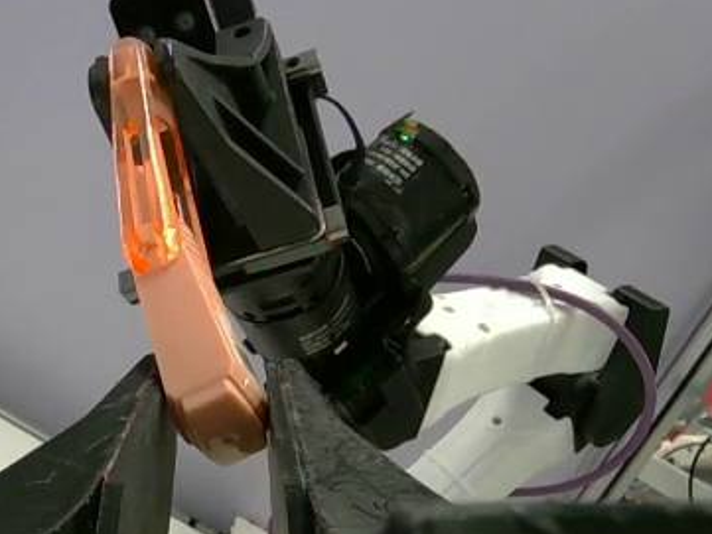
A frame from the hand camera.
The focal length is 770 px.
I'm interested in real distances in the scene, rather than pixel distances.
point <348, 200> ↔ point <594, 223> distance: 0.51 metres
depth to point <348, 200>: 0.33 metres
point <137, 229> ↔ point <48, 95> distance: 0.69 metres
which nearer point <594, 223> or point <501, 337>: point <501, 337>
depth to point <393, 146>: 0.34 metres
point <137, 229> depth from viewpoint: 0.13 metres
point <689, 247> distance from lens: 0.79 metres
